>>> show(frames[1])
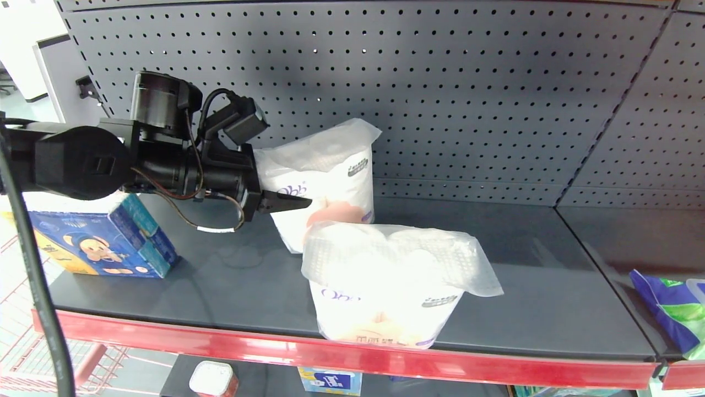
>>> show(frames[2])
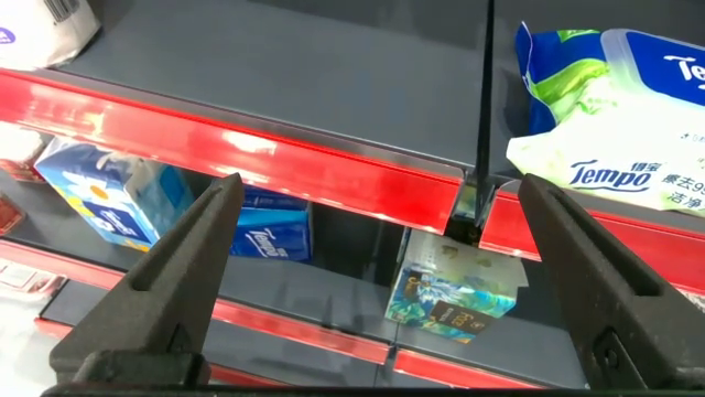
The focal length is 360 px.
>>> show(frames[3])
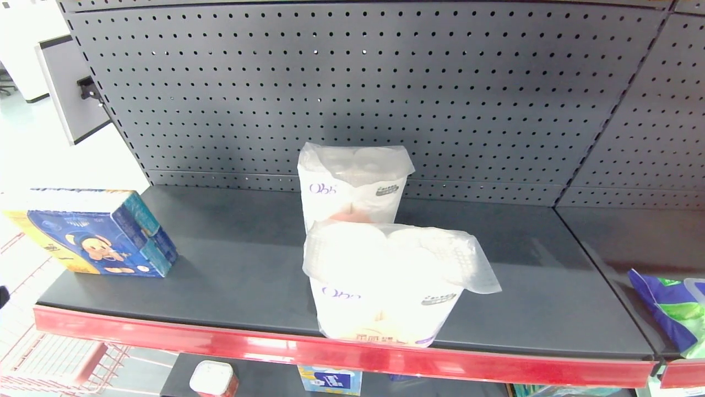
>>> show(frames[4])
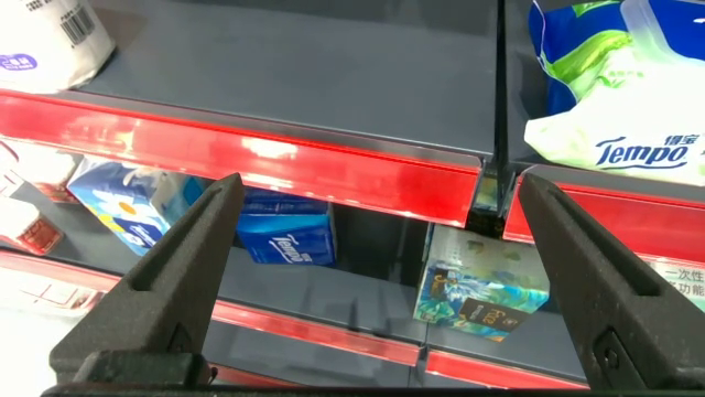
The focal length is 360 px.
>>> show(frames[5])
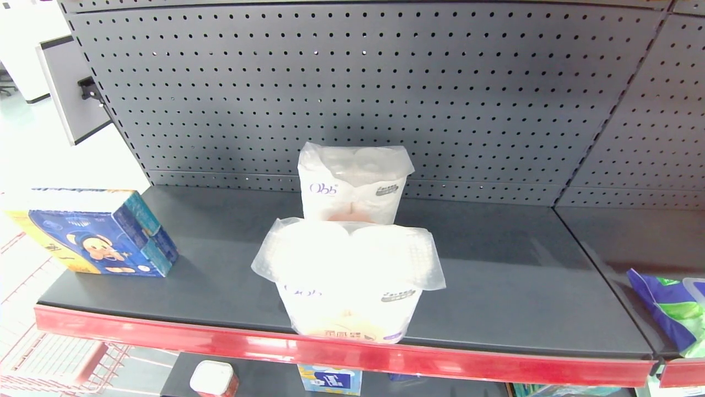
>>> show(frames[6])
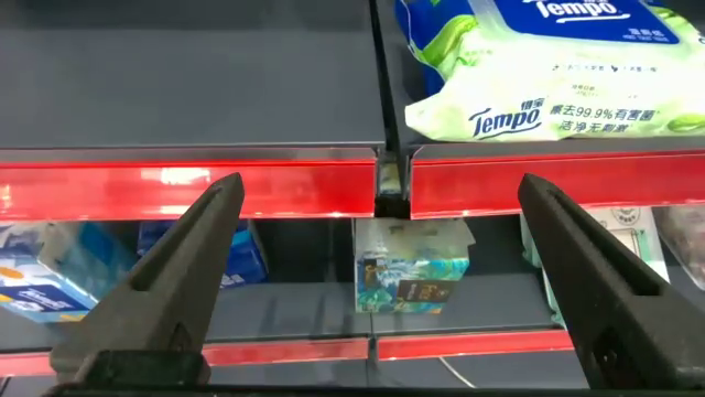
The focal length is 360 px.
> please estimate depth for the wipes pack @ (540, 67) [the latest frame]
The distance from the camera to the wipes pack @ (540, 67) is 7.2 inches.
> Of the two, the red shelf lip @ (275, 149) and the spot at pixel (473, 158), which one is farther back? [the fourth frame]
Of the red shelf lip @ (275, 149) and the spot at pixel (473, 158), the camera is farther from the red shelf lip @ (275, 149).
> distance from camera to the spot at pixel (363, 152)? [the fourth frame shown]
The z-distance from the camera to the spot at pixel (363, 152) is 9.1 inches.
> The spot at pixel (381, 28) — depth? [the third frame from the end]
The camera depth at the spot at pixel (381, 28) is 11.7 inches.
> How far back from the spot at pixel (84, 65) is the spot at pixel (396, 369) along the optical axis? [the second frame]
From the camera, the spot at pixel (396, 369) is more distant than the spot at pixel (84, 65) by 11.9 inches.
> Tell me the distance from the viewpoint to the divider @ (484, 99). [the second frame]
The depth of the divider @ (484, 99) is 10.7 inches.
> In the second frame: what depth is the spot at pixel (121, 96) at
The spot at pixel (121, 96) appears at a camera distance of 10.2 inches.
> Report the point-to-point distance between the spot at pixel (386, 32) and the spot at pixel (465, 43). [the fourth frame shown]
Going straight from the spot at pixel (386, 32) to the spot at pixel (465, 43) covers 2.5 inches.
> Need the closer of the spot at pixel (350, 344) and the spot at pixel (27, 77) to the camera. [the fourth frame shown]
Of the spot at pixel (350, 344) and the spot at pixel (27, 77), nearest the camera position is the spot at pixel (27, 77).
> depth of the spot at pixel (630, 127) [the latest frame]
Looking through the camera, the spot at pixel (630, 127) is about 7.6 inches away.
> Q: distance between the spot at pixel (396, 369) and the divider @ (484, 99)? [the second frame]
A straight line from the spot at pixel (396, 369) to the divider @ (484, 99) would be 18.1 inches long.
